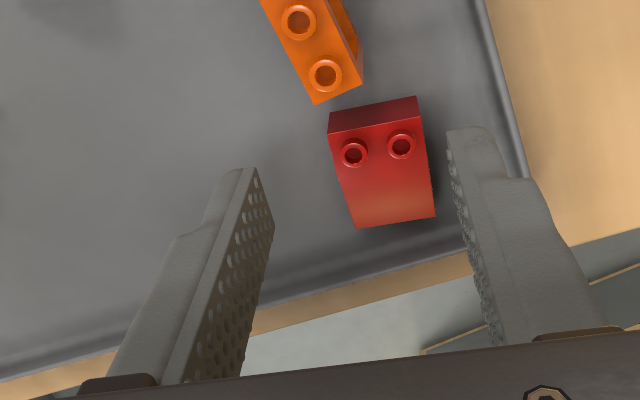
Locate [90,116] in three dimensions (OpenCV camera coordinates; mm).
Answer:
(-86, -31, 216)

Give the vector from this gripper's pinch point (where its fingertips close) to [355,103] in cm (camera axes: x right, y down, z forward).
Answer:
(0.3, -3.0, 5.4)

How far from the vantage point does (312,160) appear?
219mm

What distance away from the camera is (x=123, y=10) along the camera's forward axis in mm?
194

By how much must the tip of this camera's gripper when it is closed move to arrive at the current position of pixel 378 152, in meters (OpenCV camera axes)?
(0.010, -0.011, 0.042)

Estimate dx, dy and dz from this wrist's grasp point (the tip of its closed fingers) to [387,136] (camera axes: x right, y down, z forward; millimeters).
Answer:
(13, -16, 39)

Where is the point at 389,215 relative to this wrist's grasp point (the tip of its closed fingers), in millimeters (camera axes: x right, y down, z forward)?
(17, 11, 67)

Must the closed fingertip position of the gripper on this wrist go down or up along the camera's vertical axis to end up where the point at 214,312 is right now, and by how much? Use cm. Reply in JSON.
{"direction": "down", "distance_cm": 2.6}

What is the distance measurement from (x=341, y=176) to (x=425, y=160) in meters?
0.029

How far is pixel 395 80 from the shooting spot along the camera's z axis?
201mm

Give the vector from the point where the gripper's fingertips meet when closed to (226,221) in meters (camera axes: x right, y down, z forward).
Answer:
(-0.031, 0.010, -0.023)

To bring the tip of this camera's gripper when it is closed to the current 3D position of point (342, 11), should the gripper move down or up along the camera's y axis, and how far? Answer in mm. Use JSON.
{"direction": "up", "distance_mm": 55}

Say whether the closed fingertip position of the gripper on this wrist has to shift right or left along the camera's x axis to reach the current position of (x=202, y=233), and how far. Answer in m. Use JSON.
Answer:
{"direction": "left", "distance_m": 0.035}

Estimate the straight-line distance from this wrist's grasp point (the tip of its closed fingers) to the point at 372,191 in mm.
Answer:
56

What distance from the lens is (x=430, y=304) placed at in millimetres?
1395

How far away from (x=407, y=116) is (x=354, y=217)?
0.049 meters

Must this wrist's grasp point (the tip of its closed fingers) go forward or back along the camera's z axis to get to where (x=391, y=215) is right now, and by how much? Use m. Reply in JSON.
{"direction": "forward", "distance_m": 0.067}

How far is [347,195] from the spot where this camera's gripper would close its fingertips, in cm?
5.7

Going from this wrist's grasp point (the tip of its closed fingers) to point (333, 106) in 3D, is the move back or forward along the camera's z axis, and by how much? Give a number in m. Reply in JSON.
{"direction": "forward", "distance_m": 0.055}

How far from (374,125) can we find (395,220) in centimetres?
4.7
